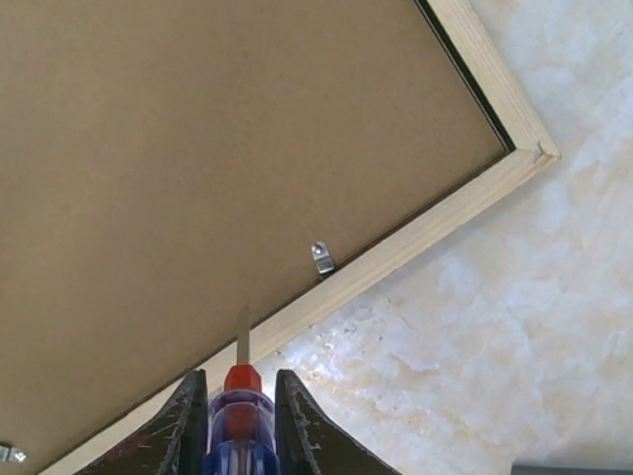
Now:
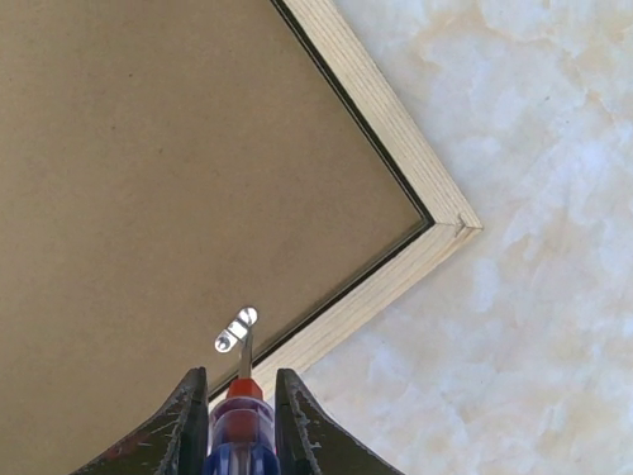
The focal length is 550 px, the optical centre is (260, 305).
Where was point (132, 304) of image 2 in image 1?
[234, 201]
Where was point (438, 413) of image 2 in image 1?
[504, 327]
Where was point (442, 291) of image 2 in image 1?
[512, 210]
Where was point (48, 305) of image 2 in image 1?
[164, 198]
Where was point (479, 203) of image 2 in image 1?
[550, 129]
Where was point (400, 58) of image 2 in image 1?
out of view
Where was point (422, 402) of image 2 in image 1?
[489, 315]
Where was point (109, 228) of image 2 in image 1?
[220, 133]
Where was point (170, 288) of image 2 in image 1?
[267, 189]
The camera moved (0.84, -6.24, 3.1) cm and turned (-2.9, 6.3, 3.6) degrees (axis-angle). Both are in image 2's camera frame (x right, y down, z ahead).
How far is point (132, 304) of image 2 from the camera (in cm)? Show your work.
Same point in image 1: (234, 201)
Lens distortion: small
With the camera's turn undone = (234, 201) rotated by (2.9, -6.3, -3.6) degrees = (165, 174)
Parallax in y = 174 - 304 = -130 px
Pixels from centre = 174 - 305 = -131 px
Depth = (focal length * move down - pixels from centre * move ahead) / parallax = (550 * (-6.24) - (-131) * 3.1) / (-130) = (-3432 - (-406.1)) / (-130) = -3025.9 / (-130) = 23.3 cm
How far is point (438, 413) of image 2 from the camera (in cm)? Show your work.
Same point in image 1: (504, 327)
Lens distortion: small
With the camera's turn undone = (504, 327) rotated by (2.9, -6.3, -3.6) degrees = (435, 286)
Parallax in y = 286 - 413 = -127 px
Pixels from centre = 286 - 305 = -19 px
Depth = (focal length * move down - pixels from centre * move ahead) / parallax = (550 * (-6.24) - (-19) * 3.1) / (-127) = (-3432 - (-58.9)) / (-127) = -3373.1 / (-127) = 26.6 cm
